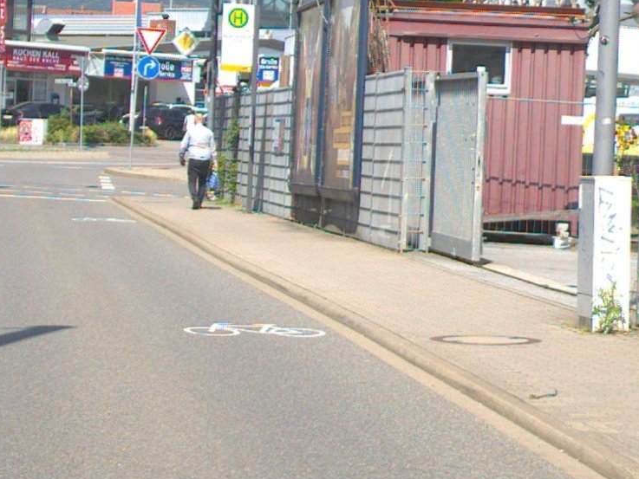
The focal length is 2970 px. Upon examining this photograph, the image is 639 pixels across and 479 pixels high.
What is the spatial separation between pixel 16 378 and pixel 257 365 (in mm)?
1797

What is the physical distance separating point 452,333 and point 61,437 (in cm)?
705

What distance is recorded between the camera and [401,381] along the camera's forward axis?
1744 centimetres

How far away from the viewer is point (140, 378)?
1695 cm

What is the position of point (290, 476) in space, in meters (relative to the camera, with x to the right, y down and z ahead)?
(-0.12, 1.00, 12.61)

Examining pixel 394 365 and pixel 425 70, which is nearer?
pixel 394 365

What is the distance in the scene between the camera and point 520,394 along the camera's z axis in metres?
16.1

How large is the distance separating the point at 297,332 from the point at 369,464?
26.1ft

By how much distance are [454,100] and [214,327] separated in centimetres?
1279

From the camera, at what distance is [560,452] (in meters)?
13.8

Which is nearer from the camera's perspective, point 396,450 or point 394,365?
point 396,450

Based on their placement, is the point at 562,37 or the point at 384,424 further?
the point at 562,37

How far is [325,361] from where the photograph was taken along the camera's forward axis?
61.1 feet

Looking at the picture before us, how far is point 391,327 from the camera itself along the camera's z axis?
2100 centimetres

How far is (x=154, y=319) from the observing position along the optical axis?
71.9 feet

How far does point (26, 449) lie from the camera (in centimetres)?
1332

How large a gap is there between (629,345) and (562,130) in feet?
70.2

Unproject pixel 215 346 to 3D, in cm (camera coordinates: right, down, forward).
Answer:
(-67, 69, 1938)

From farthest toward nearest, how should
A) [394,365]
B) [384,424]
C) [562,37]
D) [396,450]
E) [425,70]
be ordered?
[562,37] → [425,70] → [394,365] → [384,424] → [396,450]

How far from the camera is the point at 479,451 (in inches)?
543

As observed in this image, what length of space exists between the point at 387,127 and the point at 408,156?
1.78m

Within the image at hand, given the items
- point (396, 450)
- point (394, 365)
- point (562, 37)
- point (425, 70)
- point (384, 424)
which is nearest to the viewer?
point (396, 450)

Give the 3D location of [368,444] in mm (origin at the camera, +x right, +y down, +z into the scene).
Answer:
(227, 952, 13868)
